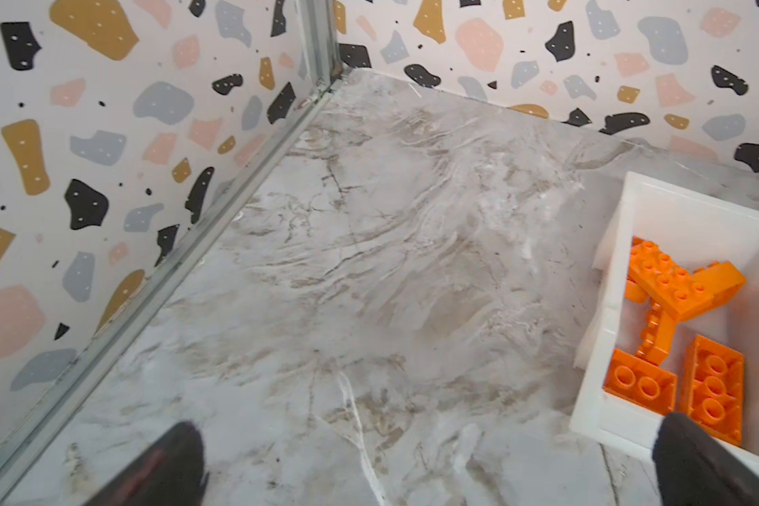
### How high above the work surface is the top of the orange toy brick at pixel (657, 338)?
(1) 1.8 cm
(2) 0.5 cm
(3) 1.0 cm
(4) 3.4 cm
4

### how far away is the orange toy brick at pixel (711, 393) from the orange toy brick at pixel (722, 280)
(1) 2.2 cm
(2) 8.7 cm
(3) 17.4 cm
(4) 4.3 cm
2

